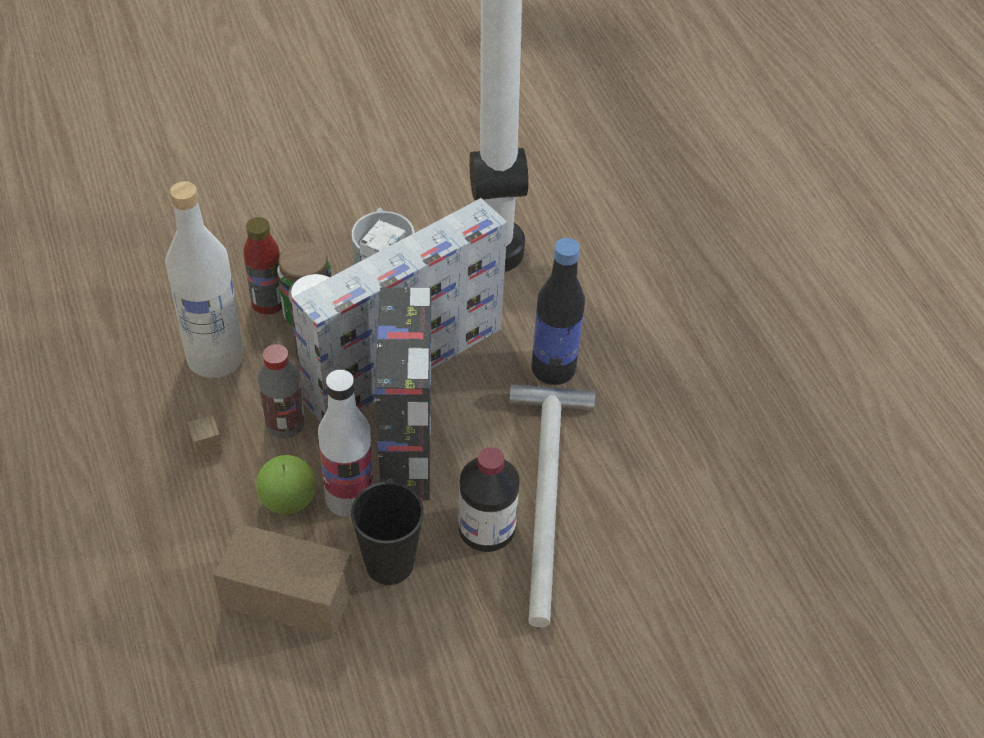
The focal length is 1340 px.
**Question:** what is distance of the bottle at pixel [280, 394] to the camera
Answer in a sentence.
**Answer:** The bottle at pixel [280, 394] sits about 1.64 metres away.

**Question:** Let me know the depth of the point at [250, 277]. Answer in a sentence.
**Answer:** I'd estimate 1.79 metres.

**Question:** How far is the point at [927, 20] from where the picture was taken? Tell me briefly.
**Answer:** Roughly 2.31 metres.

**Question:** Report the depth value at the block at pixel [205, 435]. Tell me briefly.
**Answer:** 1.67 metres.

